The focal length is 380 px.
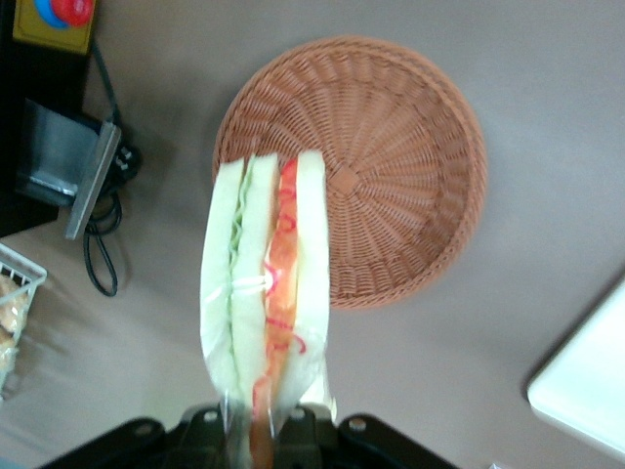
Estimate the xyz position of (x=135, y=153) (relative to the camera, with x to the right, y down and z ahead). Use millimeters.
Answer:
(-224, -106, 469)

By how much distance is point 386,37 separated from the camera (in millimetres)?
404

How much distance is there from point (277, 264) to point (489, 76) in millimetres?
384

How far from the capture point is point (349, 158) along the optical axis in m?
0.44

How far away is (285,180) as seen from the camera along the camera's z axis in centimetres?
14.5

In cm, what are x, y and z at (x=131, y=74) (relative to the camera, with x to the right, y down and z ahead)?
(-22.3, -20.0, 45.7)

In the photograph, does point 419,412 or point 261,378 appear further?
point 419,412

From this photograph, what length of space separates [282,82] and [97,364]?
1.757 ft

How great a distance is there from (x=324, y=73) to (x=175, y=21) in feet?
0.61

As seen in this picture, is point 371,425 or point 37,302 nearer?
point 371,425

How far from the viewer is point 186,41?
435mm

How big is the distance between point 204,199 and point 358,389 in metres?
0.35

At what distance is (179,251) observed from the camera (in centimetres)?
52.5

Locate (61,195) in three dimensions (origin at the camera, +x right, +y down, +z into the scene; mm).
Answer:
(-298, -51, 442)

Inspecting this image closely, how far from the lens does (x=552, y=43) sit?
383 millimetres

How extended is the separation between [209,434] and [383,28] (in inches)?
16.53

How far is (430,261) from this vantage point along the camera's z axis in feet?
1.40

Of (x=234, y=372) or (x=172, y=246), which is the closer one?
(x=234, y=372)

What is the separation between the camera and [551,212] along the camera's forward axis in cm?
43.4

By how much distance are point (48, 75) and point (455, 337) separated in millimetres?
573

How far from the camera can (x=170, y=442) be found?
10.6 centimetres

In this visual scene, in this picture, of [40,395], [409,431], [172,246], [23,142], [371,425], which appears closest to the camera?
[371,425]

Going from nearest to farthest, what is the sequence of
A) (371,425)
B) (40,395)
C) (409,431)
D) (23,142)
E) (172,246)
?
(371,425) → (23,142) → (172,246) → (409,431) → (40,395)
